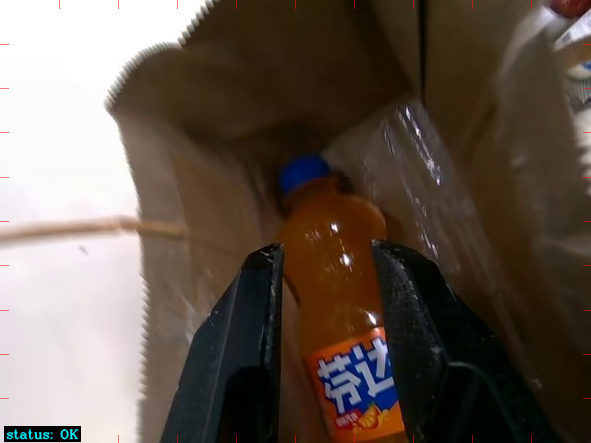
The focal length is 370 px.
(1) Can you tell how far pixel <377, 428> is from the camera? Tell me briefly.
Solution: I'd say 4.3 inches.
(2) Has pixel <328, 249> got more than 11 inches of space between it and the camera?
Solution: no
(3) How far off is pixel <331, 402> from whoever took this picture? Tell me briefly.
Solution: I'd say 4.6 inches.
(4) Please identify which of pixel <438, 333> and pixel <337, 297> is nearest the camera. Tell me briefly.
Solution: Pixel <438, 333> is closest.
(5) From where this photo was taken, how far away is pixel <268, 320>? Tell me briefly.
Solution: Estimated at 2.6 inches.
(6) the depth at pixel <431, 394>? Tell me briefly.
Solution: Estimated at 2.4 inches.
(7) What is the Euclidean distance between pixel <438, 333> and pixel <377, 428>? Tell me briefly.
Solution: Around 2.5 inches, point to point.
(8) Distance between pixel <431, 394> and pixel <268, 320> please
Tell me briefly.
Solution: Close to 1.2 inches.
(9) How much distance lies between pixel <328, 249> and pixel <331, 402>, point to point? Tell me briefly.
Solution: It's about 1.9 inches.
